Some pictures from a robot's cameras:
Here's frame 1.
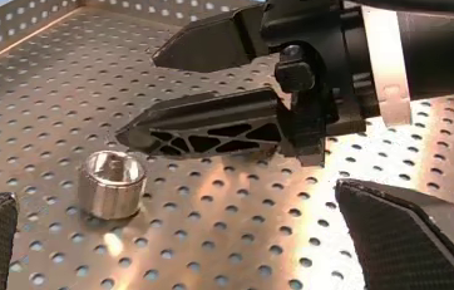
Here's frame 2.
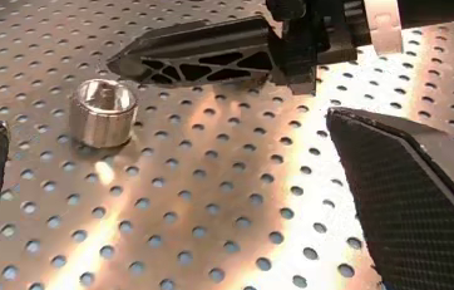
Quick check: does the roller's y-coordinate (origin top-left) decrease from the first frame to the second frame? yes
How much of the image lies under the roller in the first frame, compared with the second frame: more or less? less
